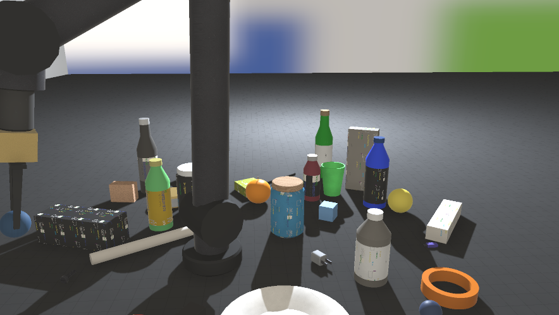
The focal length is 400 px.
estimated 3D distance, the ball at pixel (399, 200) to the hammer at pixel (139, 245): 66.8 cm
the bottle at pixel (376, 175) camera range: 111.9 cm
depth of point (59, 234): 93.1 cm
camera depth of the ball at pixel (399, 200): 108.9 cm
estimated 3D distance, the cube at pixel (327, 211) to the bottle at pixel (376, 175): 17.8 cm
lens-to-point (474, 116) distance: 248.8 cm
3D distance between point (344, 143) and point (59, 234): 124.6 cm
line length point (40, 192) to point (474, 116): 232.8 cm
